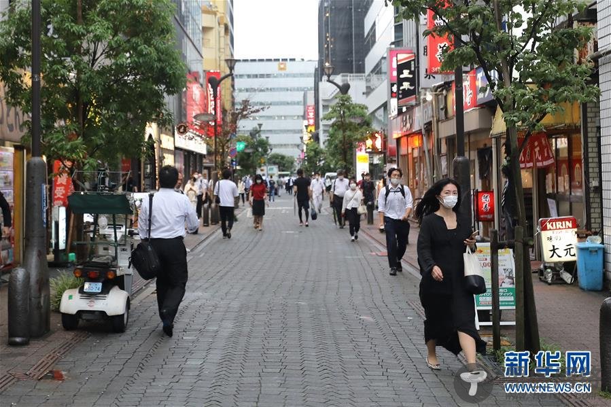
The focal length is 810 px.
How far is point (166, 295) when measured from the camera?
9.00 metres

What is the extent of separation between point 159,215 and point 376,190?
103 feet

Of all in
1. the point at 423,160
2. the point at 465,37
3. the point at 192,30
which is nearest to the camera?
the point at 465,37

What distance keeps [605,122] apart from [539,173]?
15.4 ft

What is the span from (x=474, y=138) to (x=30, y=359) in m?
17.8

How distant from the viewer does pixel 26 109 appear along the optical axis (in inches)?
508

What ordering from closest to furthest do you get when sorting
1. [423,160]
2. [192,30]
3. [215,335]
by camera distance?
[215,335] < [423,160] < [192,30]

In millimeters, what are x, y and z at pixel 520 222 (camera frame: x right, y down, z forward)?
(1996, 176, 7492)

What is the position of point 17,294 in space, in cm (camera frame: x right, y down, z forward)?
(-297, 94, 833)

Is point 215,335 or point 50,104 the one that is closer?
point 215,335

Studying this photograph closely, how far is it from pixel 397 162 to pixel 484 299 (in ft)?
93.0

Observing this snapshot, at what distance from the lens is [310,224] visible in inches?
1205

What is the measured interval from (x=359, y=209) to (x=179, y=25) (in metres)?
23.9

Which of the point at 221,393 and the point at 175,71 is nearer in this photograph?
the point at 221,393

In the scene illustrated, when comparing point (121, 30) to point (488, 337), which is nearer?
point (488, 337)

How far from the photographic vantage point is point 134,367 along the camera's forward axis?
7441 mm

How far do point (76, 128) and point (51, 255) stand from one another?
531 centimetres

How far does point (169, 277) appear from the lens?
9008 mm

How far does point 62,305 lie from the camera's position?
906 centimetres

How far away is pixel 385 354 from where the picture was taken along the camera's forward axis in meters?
7.96

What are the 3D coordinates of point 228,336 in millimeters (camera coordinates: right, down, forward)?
(-844, 1450, 8805)

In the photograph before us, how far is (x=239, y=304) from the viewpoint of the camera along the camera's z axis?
11133 millimetres

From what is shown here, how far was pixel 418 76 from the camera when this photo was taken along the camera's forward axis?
31.3m
